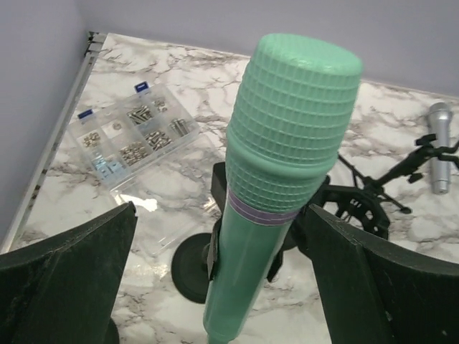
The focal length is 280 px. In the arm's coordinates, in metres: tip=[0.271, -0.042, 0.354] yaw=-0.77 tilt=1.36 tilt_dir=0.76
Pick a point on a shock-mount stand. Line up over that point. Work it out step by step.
Shock-mount stand: at (195, 265)
Spot straight below the gripper: (219, 210)
Gap right in the picture ≈ 0.003 m
Gap up in the picture ≈ 0.027 m (measured parallel to the ground, though from here the point appears below the landing spot)
Picture right, in the arm's axes = (cos(yaw), sin(yaw)) = (cos(-0.77), sin(-0.77)) = (0.718, -0.696)
Picture up, in the arm's axes = (-sin(yaw), cos(yaw)) = (0.696, 0.718)
Move = gap right × picture right + gap up × picture up = 0.003 × (0.718, -0.696) + 0.027 × (0.696, 0.718) = (0.021, 0.017) m
Target = tip + move = (0.271, -0.042) + (0.021, 0.017) = (0.292, -0.025) m
Length of the move = √(0.021² + 0.017²) = 0.027 m
Already lined up (within 0.02 m)? 0.027 ≥ 0.02, so no
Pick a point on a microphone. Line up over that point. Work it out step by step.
Microphone: at (297, 93)
Spot straight below the gripper: (219, 210)
Gap right in the picture ≈ 0.014 m
Gap up in the picture ≈ 0.011 m
Picture right, in the arm's axes = (cos(yaw), sin(yaw)) = (cos(-0.77), sin(-0.77)) = (0.718, -0.696)
Picture up, in the arm's axes = (-sin(yaw), cos(yaw)) = (0.696, 0.718)
Move = gap right × picture right + gap up × picture up = 0.014 × (0.718, -0.696) + 0.011 × (0.696, 0.718) = (0.018, -0.002) m
Target = tip + move = (0.271, -0.042) + (0.018, -0.002) = (0.289, -0.044) m
Length of the move = √(0.018² + (-0.002)²) = 0.018 m
Already lined up (within 0.02 m)? 0.018 < 0.02, so yes
